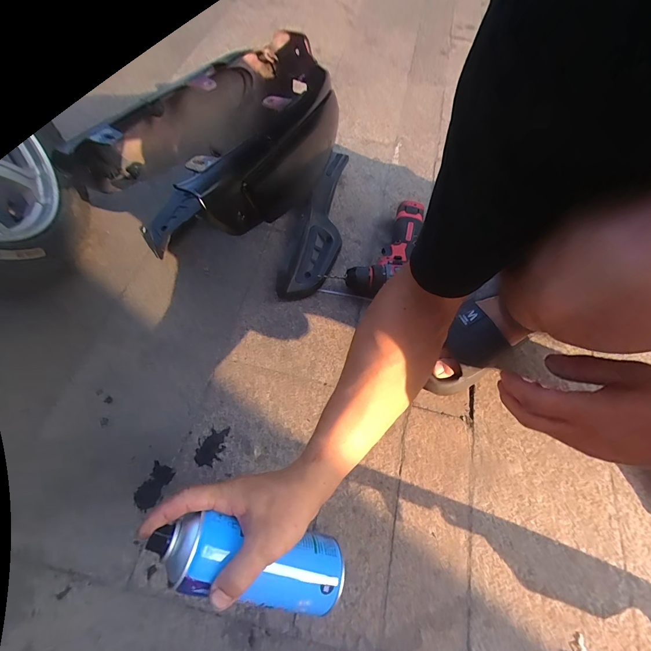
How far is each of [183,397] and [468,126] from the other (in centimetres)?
47.2

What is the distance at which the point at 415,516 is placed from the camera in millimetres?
438

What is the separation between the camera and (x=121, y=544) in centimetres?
40.4

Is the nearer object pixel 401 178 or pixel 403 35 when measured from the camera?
pixel 401 178

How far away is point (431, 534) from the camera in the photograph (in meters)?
0.430

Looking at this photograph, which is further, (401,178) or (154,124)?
(401,178)

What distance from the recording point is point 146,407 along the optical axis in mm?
475

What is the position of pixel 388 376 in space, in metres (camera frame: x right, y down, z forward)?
(0.060, 0.049, 0.318)

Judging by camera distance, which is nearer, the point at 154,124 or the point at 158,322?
the point at 154,124

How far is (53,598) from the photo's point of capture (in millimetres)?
377

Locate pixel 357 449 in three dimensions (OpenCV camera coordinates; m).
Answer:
(0.030, 0.119, 0.315)

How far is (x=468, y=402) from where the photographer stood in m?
0.515

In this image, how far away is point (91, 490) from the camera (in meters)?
0.422

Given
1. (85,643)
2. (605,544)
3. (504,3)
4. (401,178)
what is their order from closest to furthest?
1. (504,3)
2. (85,643)
3. (605,544)
4. (401,178)

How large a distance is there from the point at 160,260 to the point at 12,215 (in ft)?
0.650

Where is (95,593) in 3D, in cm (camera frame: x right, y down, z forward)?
(-26.6, 31.1, 38.3)

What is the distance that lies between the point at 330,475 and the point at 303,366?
0.235 meters

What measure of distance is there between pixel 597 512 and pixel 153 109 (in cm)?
79.4

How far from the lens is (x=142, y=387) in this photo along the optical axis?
0.489 m

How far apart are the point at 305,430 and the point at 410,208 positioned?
43.9 centimetres

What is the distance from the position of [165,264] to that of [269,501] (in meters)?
0.450

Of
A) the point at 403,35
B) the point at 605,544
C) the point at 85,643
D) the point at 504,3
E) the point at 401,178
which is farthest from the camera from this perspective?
the point at 403,35

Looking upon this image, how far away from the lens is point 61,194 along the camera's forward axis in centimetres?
54.6
